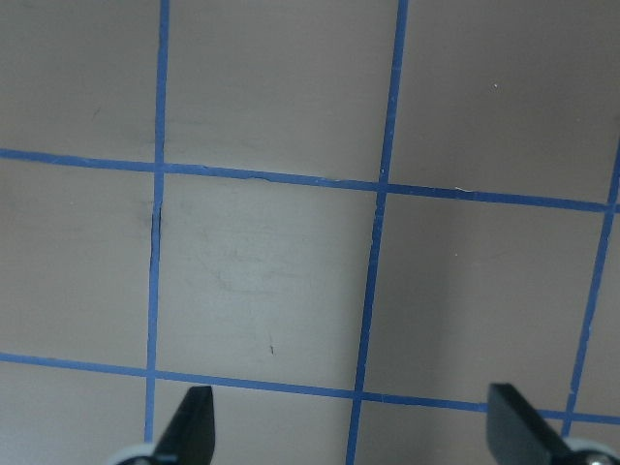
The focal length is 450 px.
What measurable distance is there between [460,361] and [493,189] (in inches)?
7.66

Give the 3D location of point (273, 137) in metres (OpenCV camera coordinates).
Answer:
(-0.043, -0.100, 0.472)

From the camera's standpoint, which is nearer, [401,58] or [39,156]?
[401,58]

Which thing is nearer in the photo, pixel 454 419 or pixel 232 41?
pixel 232 41

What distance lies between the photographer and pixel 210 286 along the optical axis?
500 millimetres

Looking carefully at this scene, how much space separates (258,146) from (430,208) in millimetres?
195

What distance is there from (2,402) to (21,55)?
1.311 feet

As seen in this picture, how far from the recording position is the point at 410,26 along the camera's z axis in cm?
45.0

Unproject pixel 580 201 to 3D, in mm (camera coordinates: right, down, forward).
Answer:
(280, -31, 470)

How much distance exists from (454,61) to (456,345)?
0.303 meters

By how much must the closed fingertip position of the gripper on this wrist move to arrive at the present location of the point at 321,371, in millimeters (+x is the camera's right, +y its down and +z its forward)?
(-4, 101, 350)

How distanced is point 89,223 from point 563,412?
1.877 feet

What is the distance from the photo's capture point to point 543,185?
0.469 m

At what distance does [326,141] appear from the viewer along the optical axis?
47.1cm

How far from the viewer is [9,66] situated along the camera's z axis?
1.546 ft

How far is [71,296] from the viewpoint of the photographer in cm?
50.8

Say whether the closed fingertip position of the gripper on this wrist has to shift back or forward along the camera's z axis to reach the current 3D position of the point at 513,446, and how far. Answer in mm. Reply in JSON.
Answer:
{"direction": "back", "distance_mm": 34}

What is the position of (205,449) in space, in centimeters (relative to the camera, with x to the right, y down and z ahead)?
(-3.3, 6.6, 13.5)

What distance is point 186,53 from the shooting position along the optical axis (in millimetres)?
462

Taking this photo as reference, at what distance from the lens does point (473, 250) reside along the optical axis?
482mm

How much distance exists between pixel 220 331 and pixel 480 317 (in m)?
0.290

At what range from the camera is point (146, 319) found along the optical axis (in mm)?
508

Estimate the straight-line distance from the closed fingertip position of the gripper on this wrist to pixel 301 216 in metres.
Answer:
0.333

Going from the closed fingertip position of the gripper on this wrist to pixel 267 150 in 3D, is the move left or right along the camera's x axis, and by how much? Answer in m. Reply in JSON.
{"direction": "left", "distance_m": 0.061}
